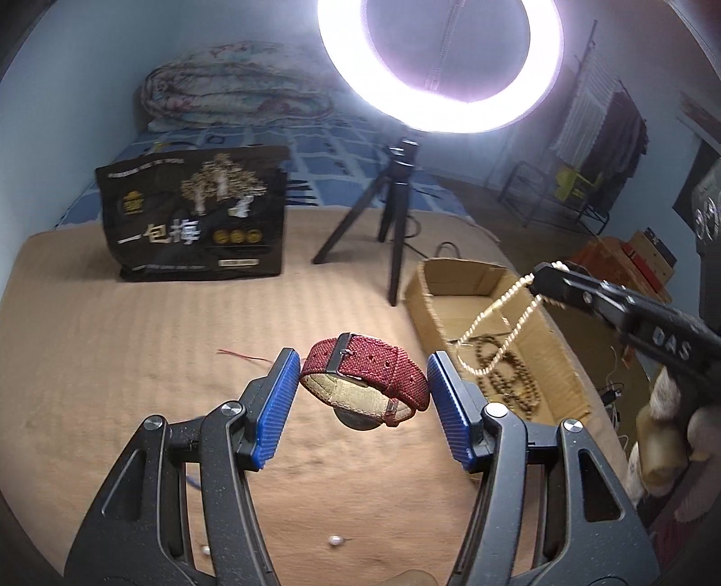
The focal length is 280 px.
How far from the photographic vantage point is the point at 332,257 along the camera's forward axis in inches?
15.71

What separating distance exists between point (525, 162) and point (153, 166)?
202.6 centimetres

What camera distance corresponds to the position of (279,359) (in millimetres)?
107

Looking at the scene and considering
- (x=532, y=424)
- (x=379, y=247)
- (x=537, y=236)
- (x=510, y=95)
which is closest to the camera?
(x=532, y=424)

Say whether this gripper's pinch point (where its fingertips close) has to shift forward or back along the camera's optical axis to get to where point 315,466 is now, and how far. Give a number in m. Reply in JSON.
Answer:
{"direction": "forward", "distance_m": 0.069}

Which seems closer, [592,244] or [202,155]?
[202,155]

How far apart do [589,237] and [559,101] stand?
156.7cm

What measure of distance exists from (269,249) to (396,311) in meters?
0.18

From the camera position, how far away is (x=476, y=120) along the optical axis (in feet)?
0.81

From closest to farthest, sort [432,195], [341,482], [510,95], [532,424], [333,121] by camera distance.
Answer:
[532,424]
[341,482]
[510,95]
[432,195]
[333,121]

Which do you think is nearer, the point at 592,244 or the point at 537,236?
the point at 592,244

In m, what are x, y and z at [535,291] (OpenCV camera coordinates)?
(0.104, 0.004, 0.144)

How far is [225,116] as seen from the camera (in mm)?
741

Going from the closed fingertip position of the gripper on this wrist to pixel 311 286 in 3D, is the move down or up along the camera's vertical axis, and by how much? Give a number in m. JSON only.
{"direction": "up", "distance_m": 0.032}

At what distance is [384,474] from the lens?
0.21 metres

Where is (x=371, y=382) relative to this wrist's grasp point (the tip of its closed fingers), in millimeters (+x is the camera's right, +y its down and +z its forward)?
(4, 2, -32)

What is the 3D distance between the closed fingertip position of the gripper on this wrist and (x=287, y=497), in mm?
159

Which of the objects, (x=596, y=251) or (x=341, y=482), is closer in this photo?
(x=341, y=482)

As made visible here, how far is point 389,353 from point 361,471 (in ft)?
0.55

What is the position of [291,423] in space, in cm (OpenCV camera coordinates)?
(-6.3, 12.5, 22.3)

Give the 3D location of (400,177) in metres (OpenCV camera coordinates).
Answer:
(0.045, -0.123, 0.301)

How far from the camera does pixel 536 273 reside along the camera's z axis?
0.466 ft

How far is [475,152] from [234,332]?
6.673 ft

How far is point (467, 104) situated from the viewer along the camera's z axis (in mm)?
234

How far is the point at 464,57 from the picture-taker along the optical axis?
7.74 inches

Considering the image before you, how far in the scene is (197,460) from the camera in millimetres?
61

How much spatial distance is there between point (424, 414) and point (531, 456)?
0.703 feet
